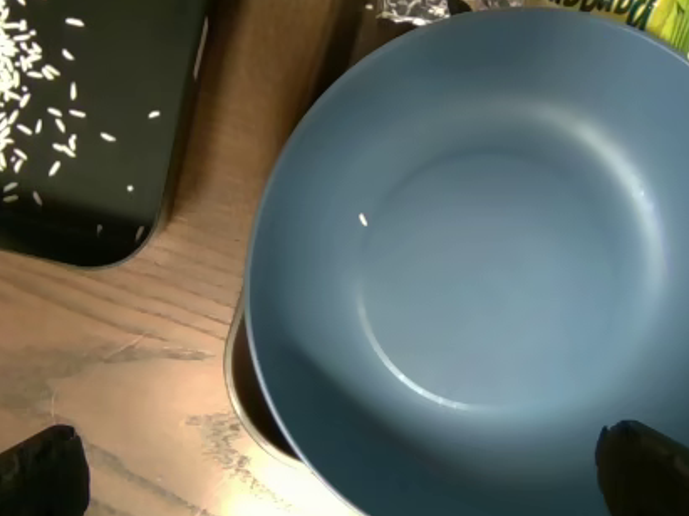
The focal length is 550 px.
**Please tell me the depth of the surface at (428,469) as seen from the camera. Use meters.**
Depth: 0.227 m.

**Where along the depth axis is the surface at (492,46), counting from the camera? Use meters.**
Roughly 0.210 m.

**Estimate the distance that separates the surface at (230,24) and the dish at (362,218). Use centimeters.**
Somewhere around 10.2 cm.

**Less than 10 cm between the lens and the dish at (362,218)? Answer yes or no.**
No.

